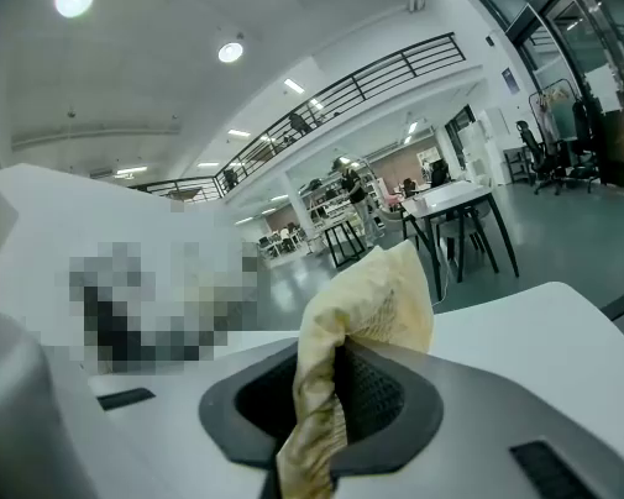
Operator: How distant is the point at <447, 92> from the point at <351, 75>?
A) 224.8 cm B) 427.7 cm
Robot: A
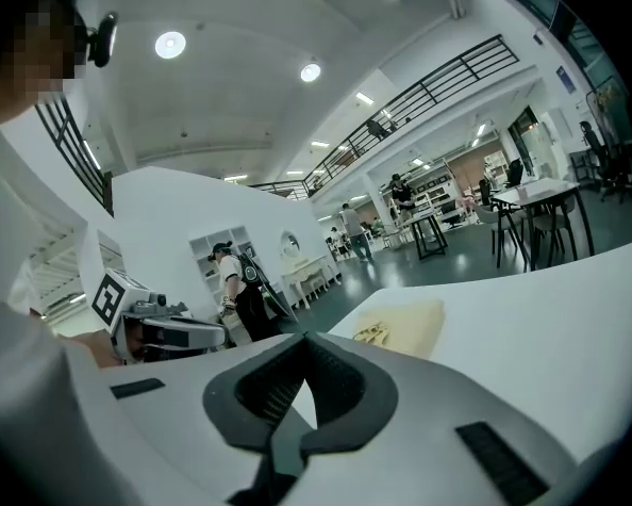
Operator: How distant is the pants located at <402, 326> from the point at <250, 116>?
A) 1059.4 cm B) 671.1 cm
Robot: B
